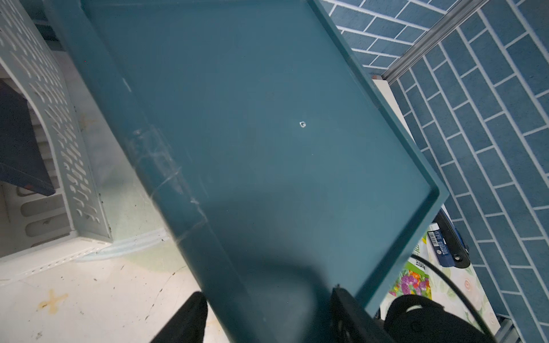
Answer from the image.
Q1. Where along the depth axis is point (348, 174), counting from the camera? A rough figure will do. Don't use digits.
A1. one hundred thirty-three millimetres

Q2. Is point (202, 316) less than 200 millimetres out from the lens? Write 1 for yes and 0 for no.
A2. 1

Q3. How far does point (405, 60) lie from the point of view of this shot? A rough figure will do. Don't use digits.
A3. six hundred two millimetres

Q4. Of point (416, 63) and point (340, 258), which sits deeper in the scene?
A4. point (416, 63)

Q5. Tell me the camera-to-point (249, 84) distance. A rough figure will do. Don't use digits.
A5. one hundred twenty-one millimetres

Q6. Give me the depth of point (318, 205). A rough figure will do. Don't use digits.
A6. one hundred sixteen millimetres

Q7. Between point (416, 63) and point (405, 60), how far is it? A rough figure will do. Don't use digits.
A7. thirty-seven millimetres

